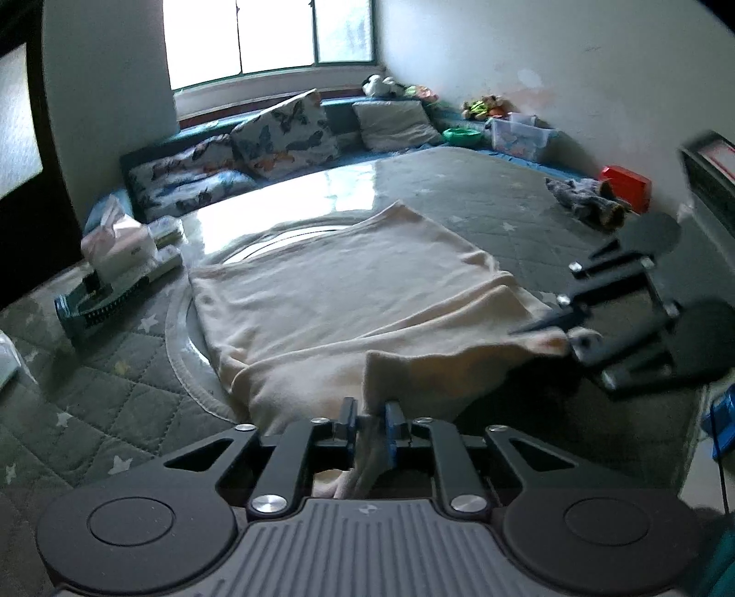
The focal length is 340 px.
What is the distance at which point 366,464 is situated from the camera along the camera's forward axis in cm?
14.1

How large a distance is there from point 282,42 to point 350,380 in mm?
3251

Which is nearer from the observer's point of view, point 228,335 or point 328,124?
point 228,335

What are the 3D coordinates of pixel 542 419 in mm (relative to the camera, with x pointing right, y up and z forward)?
(114, -63, 198)

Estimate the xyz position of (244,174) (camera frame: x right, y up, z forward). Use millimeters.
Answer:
(-729, 867, 1747)

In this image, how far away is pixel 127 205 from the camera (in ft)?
3.96

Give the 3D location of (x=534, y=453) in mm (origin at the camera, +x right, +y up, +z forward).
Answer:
(45, -36, 81)

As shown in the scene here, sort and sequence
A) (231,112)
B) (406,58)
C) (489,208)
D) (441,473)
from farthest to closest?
(406,58) → (231,112) → (489,208) → (441,473)

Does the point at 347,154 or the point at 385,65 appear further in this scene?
the point at 385,65

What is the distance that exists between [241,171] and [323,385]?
1.95 metres

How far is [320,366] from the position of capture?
0.21 meters

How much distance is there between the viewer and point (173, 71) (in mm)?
1769

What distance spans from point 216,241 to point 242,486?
0.42 m

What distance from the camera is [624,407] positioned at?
19.6cm

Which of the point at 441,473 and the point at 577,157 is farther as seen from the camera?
the point at 577,157

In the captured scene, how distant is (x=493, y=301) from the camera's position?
258mm

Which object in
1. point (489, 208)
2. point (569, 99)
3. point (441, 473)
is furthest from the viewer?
point (569, 99)

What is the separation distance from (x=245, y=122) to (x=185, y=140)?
0.37 meters

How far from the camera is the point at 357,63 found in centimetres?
260.8

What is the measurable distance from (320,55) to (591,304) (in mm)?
3368

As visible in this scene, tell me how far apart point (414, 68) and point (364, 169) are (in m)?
2.74

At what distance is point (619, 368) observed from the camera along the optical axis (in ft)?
0.47

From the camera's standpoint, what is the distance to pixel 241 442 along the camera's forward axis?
0.278 feet
